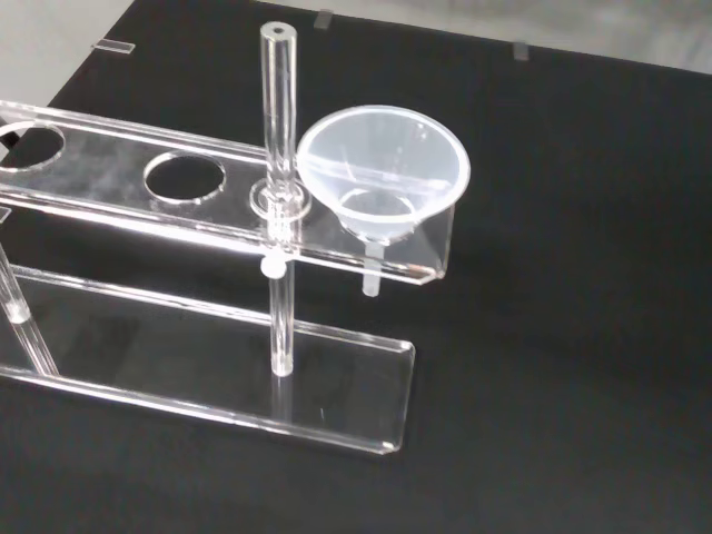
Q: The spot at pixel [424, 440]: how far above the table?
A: ~0.000 m
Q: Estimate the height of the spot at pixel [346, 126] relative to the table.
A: ~0.217 m
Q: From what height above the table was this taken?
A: ~0.447 m
